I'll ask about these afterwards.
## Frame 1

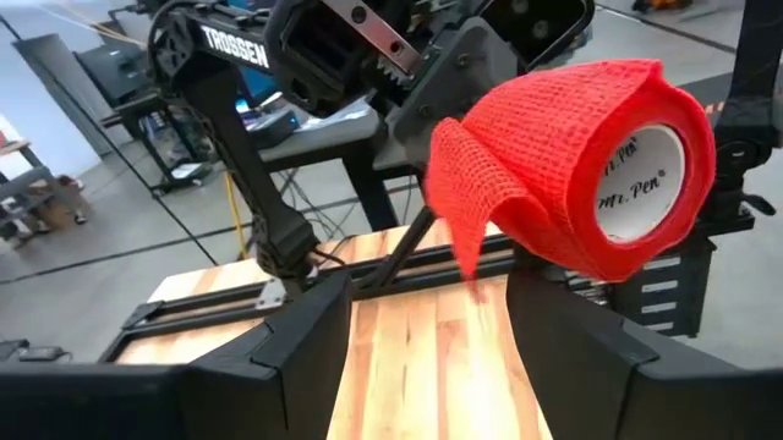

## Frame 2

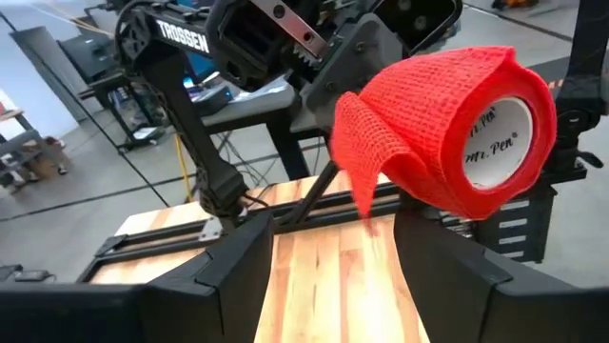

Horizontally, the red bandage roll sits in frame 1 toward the right.
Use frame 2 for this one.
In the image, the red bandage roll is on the right.
